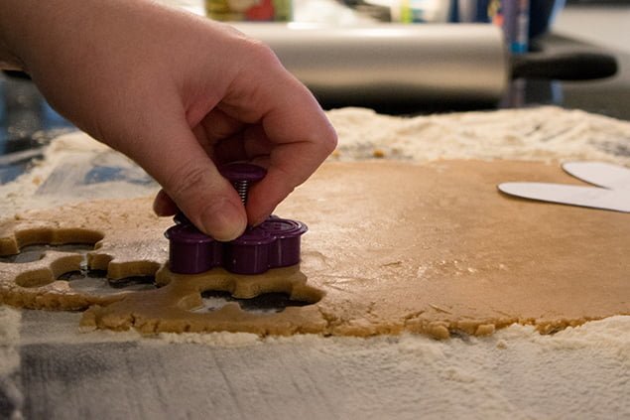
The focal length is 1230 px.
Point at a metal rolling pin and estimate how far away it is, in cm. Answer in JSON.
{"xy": [391, 61], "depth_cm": 98.1}
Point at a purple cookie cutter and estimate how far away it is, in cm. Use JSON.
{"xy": [242, 248], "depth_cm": 51.9}
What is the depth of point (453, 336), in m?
0.484
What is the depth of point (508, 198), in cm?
66.1
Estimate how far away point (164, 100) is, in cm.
47.0
